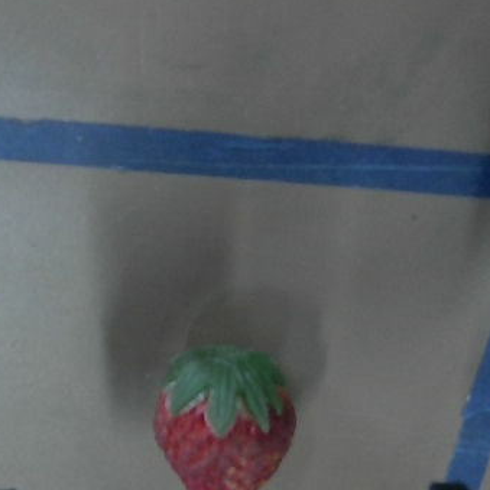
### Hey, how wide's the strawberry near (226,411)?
31 mm

